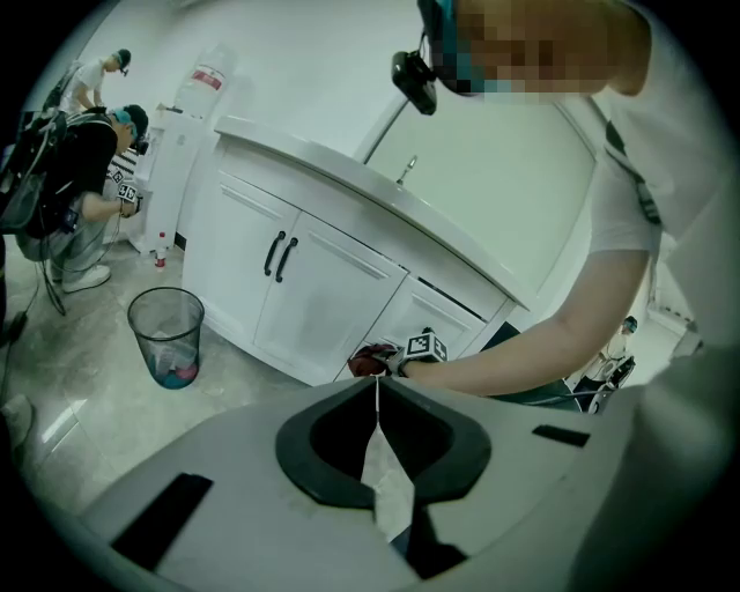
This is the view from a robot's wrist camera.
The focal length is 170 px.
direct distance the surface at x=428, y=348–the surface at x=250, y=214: 0.53 m.
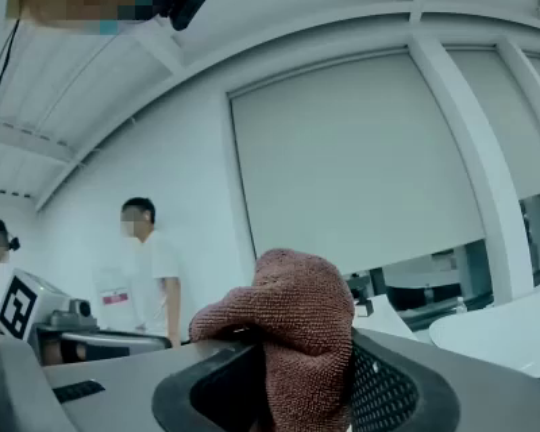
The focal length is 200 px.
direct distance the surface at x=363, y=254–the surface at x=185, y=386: 1.22 m.
